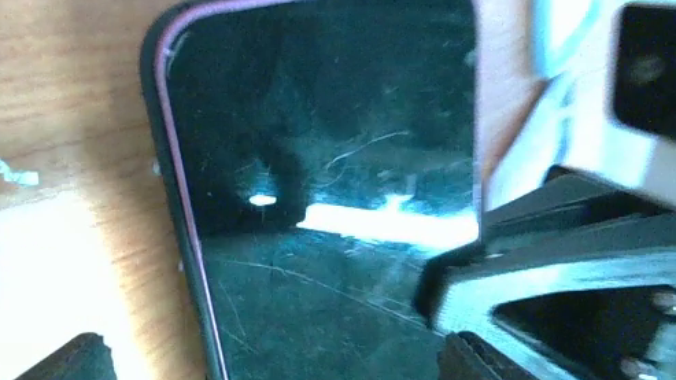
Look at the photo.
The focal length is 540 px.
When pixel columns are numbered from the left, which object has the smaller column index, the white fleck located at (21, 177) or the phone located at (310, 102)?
the white fleck
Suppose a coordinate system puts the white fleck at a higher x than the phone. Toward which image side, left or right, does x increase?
left
